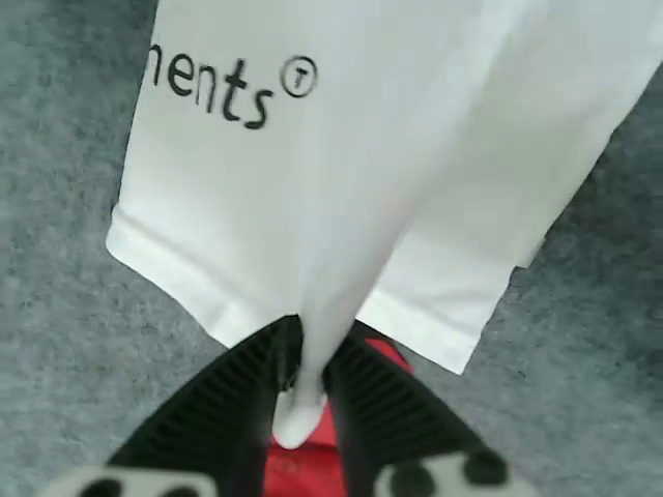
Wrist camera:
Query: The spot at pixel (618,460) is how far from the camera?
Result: Its depth is about 8.8 in.
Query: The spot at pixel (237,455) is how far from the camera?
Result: Its depth is about 3.3 in.
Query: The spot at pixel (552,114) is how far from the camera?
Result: Its depth is about 6.3 in.
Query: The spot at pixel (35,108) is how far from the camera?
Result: Its depth is about 7.2 in.
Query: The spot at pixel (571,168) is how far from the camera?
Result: Its depth is about 6.9 in.
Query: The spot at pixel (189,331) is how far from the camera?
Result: Its depth is about 8.4 in.
